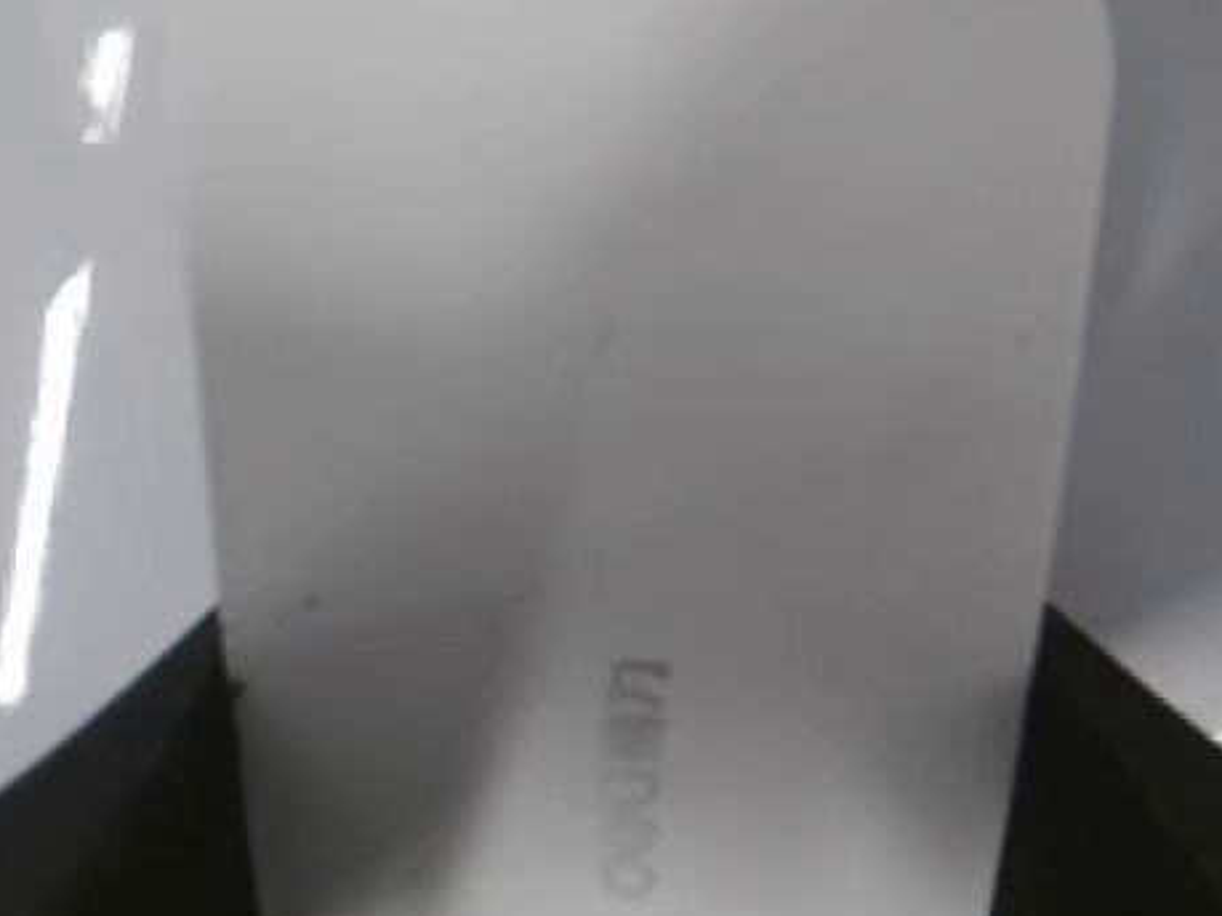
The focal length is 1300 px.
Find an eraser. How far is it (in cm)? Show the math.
Location: (632, 336)
Endpoints: (211, 459), (1063, 459)
Apparent size = 1063 - 211 = 852 px
Actual size: about 6.2 cm
Depth = focal length * actual size / apparent size = 1300 * 6.2 / 852 = 9.5 cm
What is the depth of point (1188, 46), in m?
0.12
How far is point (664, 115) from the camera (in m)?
0.09
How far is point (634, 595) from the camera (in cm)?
9.8
